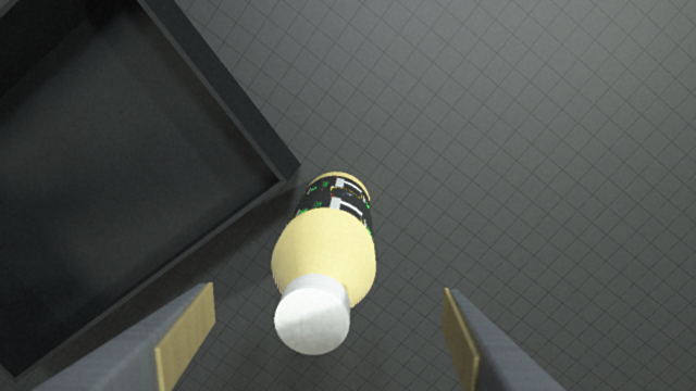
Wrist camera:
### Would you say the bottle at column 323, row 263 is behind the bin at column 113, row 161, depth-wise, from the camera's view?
No.

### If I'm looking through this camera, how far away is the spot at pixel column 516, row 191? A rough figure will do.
323 millimetres.

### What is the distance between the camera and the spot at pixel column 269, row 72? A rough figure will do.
306 millimetres.

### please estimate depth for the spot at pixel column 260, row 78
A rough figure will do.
307 millimetres.

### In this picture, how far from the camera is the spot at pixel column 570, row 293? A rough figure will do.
344 millimetres.

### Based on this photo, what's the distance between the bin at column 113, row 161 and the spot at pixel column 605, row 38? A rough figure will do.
383 millimetres.

